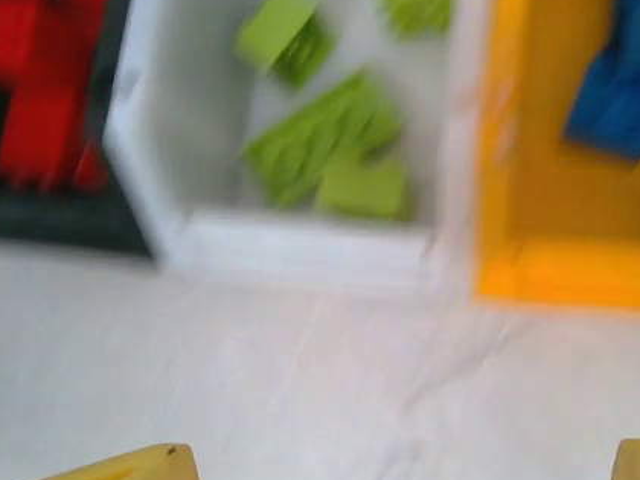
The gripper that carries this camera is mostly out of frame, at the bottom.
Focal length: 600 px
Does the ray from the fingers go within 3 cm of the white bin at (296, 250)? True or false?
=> False.
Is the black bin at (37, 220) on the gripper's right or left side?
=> I'd say left.
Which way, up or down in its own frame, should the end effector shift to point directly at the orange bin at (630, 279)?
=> It's down in the gripper's frame.
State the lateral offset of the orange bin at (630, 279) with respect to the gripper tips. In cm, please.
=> Roughly 7 cm right.
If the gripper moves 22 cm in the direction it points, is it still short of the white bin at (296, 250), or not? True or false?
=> False.
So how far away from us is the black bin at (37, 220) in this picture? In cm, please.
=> The depth is 24 cm.
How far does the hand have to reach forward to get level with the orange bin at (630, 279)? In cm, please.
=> About 10 cm, forward only.
